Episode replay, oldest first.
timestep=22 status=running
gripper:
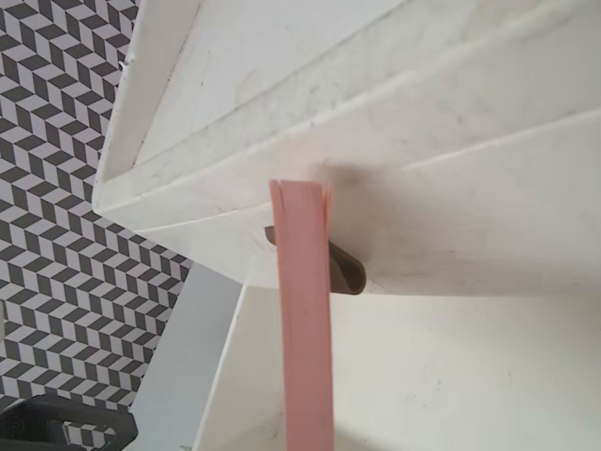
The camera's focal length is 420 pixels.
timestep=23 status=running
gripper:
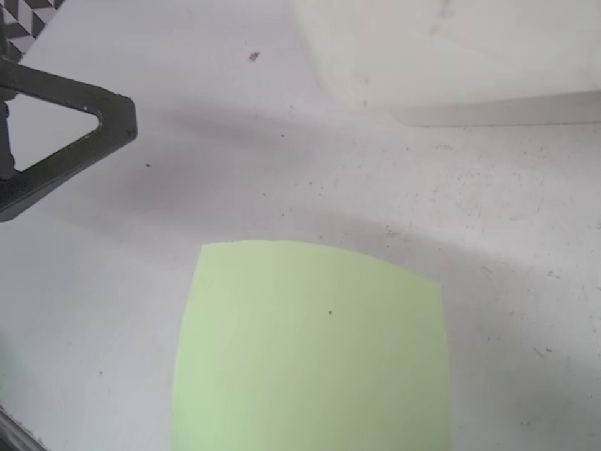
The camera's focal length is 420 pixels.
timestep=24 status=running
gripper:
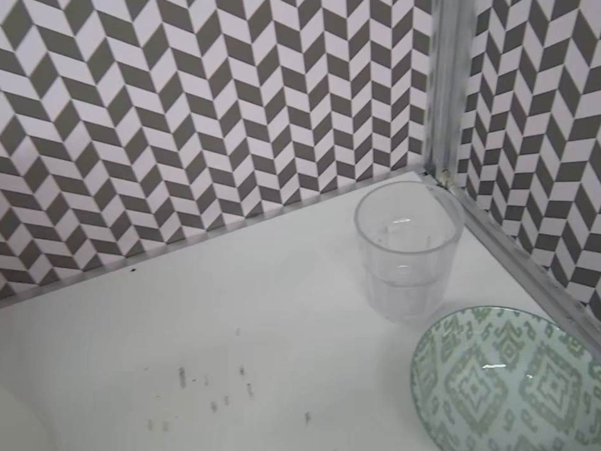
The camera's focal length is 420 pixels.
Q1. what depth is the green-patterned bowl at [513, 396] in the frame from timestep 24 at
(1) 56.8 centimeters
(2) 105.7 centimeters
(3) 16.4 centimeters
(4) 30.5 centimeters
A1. 4

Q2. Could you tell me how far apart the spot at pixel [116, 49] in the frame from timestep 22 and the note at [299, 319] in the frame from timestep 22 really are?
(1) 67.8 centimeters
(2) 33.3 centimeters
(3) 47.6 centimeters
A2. 1

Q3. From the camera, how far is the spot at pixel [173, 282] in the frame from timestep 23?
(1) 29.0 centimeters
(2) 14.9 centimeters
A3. 1

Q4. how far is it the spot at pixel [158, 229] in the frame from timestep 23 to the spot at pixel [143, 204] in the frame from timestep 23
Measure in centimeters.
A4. 2.8 centimeters

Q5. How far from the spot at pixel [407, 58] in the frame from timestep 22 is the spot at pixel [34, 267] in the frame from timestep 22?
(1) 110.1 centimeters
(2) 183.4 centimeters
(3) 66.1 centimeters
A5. 3

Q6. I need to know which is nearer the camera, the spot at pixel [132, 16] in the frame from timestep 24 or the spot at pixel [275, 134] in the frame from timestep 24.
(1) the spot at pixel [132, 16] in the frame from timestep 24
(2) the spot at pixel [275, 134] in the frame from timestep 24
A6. 1

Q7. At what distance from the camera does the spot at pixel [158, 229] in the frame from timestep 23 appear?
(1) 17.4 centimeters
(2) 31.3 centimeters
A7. 2

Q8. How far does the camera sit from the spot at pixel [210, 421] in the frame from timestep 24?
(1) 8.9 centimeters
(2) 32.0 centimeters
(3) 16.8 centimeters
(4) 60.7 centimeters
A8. 2

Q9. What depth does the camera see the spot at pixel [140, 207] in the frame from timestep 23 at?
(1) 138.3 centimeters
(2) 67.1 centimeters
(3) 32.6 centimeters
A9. 3

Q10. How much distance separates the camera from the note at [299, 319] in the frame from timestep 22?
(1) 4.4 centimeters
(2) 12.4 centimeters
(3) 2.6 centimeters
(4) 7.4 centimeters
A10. 4

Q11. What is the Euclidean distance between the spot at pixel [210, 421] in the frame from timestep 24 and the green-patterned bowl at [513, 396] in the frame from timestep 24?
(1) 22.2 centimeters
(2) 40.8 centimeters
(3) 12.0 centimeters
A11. 1

